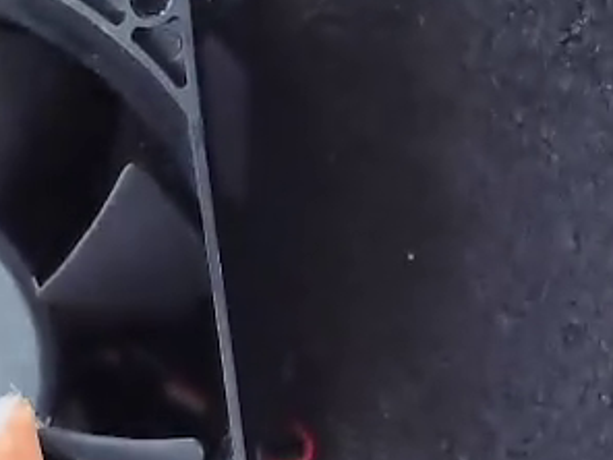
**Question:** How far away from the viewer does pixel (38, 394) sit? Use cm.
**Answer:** Roughly 14.2 cm.

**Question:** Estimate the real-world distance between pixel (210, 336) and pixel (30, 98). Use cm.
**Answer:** Roughly 3.9 cm.

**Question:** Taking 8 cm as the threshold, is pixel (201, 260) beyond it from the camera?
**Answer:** Yes.

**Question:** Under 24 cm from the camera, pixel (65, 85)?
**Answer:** Yes.

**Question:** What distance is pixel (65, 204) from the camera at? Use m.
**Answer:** Roughly 0.145 m.

